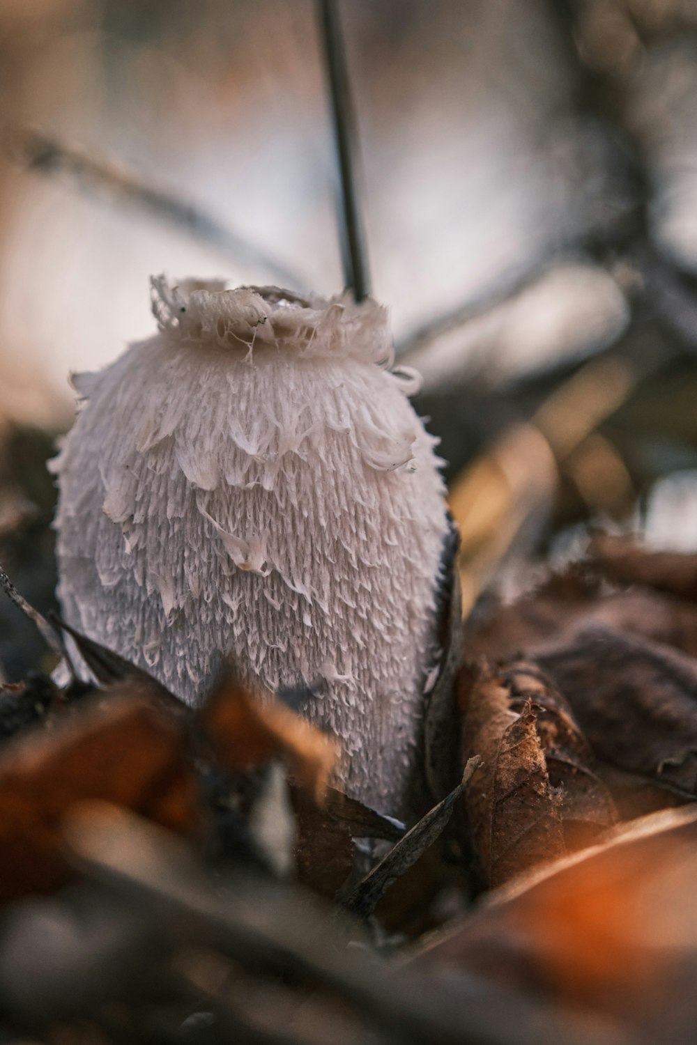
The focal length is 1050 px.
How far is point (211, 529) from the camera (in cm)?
10.5
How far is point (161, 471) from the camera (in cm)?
10.6
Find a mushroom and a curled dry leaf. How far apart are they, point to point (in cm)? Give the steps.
Mushroom: pixel (263, 515), depth ~ 10.5 cm
Curled dry leaf: pixel (527, 773), depth ~ 10.3 cm
Offset across the image ~ 3.6 cm
Depth offset = 10.5 - 10.3 = 0.2 cm
Straight-line distance = sqrt(offset across the image**2 + depth offset**2) = sqrt(3.6**2 + 0.2**2) = 3.6 cm
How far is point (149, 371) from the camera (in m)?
0.111
